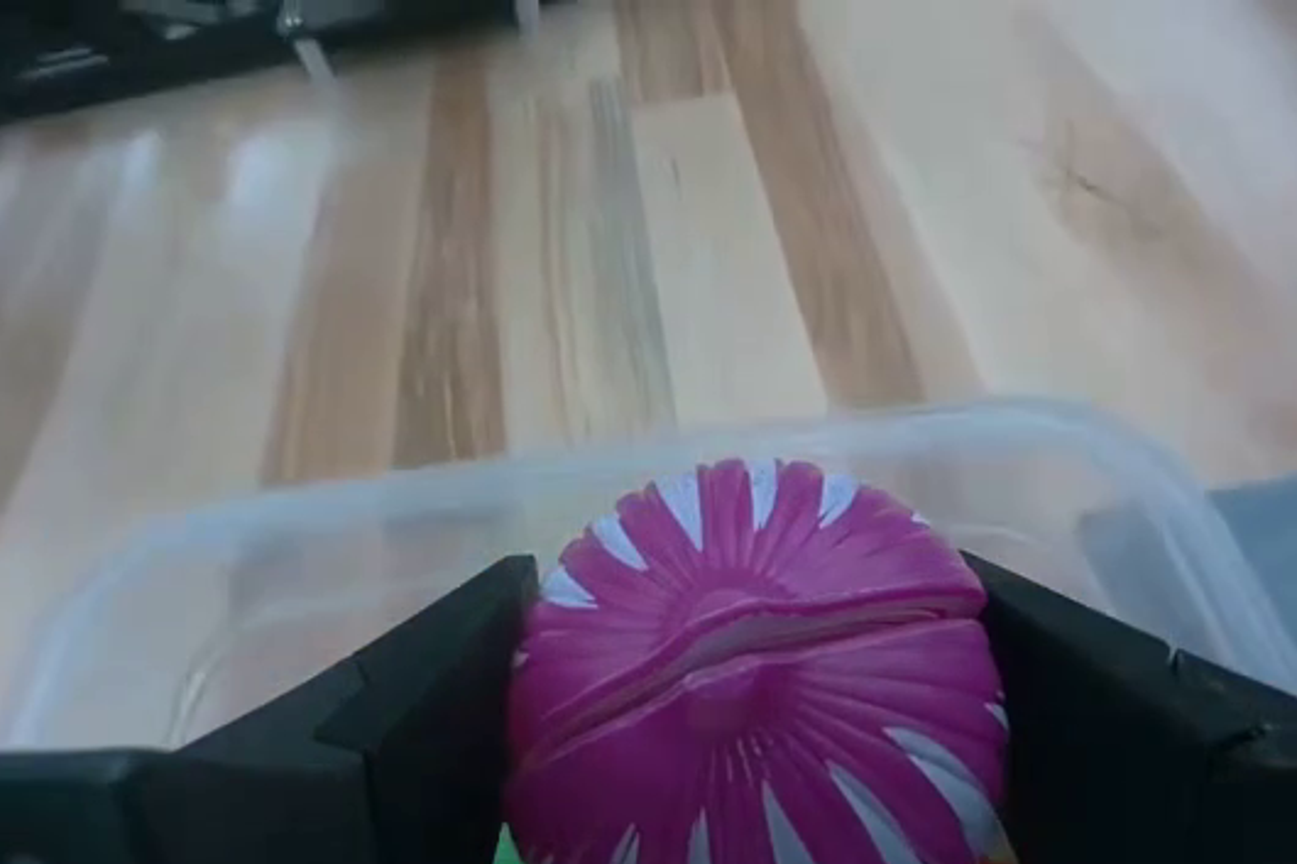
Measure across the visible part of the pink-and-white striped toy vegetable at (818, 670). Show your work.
Actual span ~ 4.6 cm
Endpoints: (512, 670), (997, 670)
Span in the image = 997 - 512 = 485 px
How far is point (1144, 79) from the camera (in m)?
0.290
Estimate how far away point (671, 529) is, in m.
0.077
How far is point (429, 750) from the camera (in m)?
0.069
